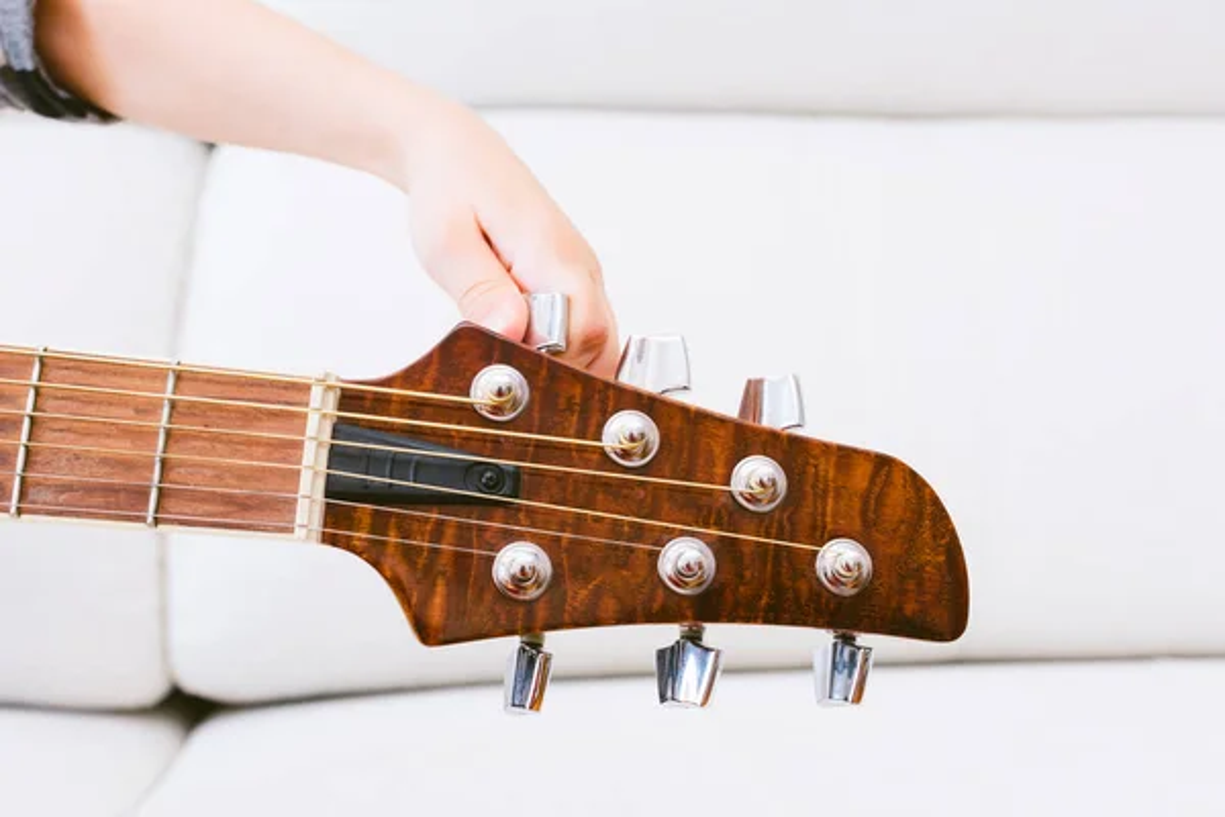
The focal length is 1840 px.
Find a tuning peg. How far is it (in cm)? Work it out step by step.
Location: (687, 668)
Edge pixels: (678, 705), (697, 626)
Apparent span = sqrt((697 - 678)^2 + (705 - 626)^2) = 81 px
Physical span ≈ 2.1 cm
Distance = focal length * physical span / apparent span = 1840 * 2.1 / 81 = 47.7 cm
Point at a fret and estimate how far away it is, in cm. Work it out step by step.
Location: (25, 434)
Edge pixels: (11, 515), (41, 348)
Apparent span = sqrt((41 - 11)^2 + (515 - 348)^2) = 170 px
Physical span ≈ 4.6 cm
Distance = focal length * physical span / apparent span = 1840 * 4.6 / 170 = 49.8 cm
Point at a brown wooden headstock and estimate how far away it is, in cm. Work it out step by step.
Location: (635, 515)
Edge pixels: (335, 448), (960, 564)
Apparent span = sqrt((960 - 335)^2 + (564 - 448)^2) = 636 px
Physical span ≈ 16.7 cm
Distance = focal length * physical span / apparent span = 1840 * 16.7 / 636 = 48.3 cm
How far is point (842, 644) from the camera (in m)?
0.487
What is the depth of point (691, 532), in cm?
48.3
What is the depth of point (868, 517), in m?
0.483
